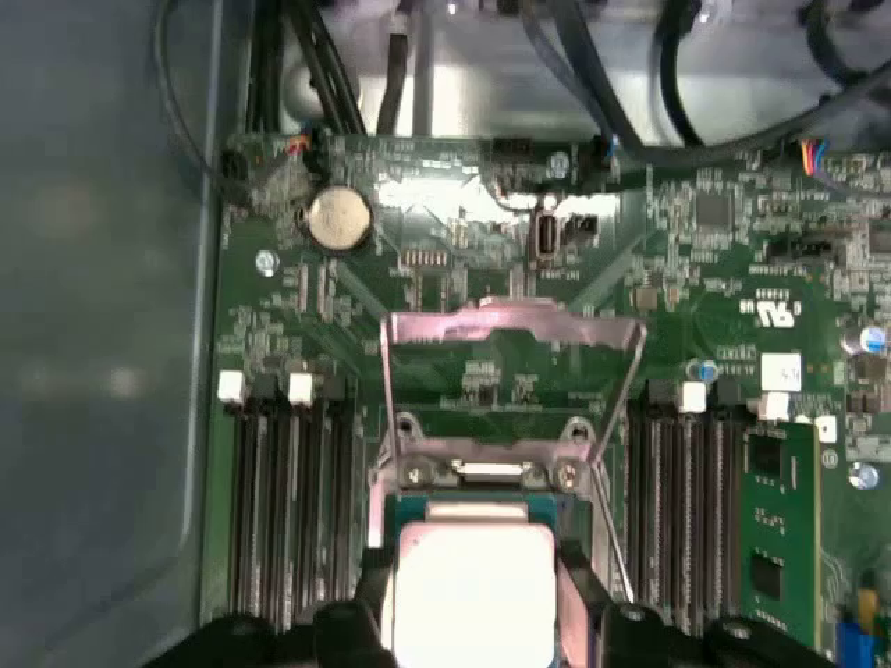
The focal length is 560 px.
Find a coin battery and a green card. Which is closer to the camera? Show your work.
Coin battery: at (337, 217), depth ≈ 19.7 cm
Green card: at (780, 544), depth ≈ 15.3 cm
Depths: 15.3 < 19.7
Closer: green card
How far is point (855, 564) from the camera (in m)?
0.174
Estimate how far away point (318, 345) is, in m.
0.197
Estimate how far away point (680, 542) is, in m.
0.173
